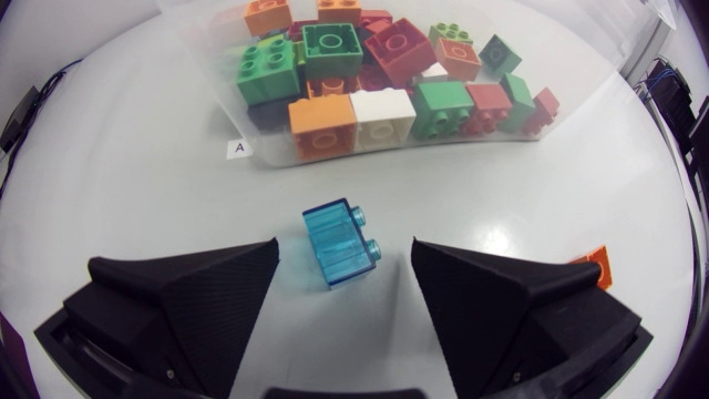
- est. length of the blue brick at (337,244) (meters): 0.03
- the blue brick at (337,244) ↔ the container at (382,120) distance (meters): 0.06
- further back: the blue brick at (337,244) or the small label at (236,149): small label
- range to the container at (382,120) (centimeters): 12
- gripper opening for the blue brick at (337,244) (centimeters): 2
